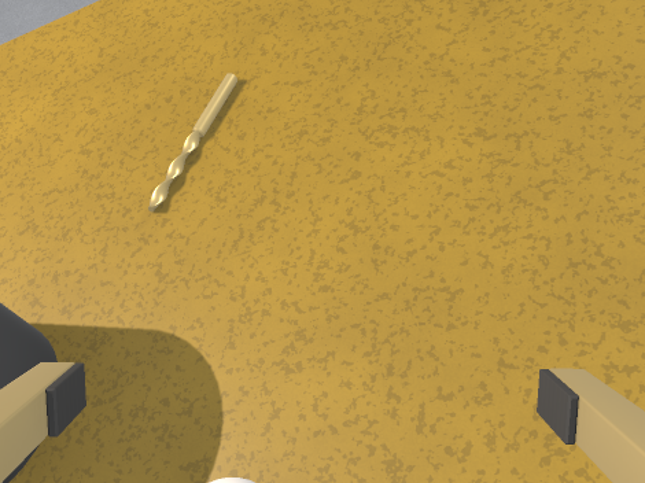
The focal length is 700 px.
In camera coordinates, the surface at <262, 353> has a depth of 24 cm.
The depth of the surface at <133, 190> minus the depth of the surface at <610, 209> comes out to 8 cm.
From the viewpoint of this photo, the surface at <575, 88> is 27 cm away.
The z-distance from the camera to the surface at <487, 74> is 28 cm.
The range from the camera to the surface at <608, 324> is 21 cm.
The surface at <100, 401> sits 25 cm from the camera.
